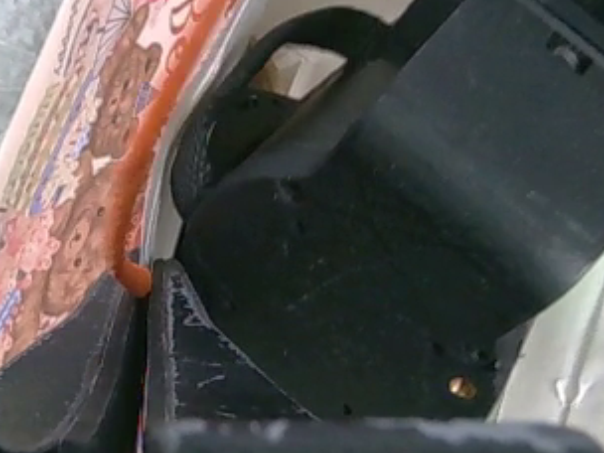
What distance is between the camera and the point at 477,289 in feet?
0.355

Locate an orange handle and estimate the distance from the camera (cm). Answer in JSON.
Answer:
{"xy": [142, 289], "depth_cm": 12.3}

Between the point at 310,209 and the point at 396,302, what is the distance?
18mm

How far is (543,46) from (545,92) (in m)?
0.011

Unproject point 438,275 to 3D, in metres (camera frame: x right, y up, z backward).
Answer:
(0.018, -0.007, -0.111)

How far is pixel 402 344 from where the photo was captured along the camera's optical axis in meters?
0.117

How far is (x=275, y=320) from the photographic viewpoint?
0.416ft

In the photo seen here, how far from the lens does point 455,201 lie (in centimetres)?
10.5

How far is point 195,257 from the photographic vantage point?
13.2 cm

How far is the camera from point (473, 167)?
0.105 m

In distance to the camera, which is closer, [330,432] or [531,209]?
[330,432]

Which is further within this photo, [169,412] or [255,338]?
[255,338]

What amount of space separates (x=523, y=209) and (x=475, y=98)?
0.018 meters

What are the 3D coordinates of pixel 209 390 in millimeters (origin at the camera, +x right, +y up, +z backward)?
(-10, -18, -85)

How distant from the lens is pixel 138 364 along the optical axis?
98 millimetres

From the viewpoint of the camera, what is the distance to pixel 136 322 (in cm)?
10.8

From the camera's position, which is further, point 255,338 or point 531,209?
point 255,338
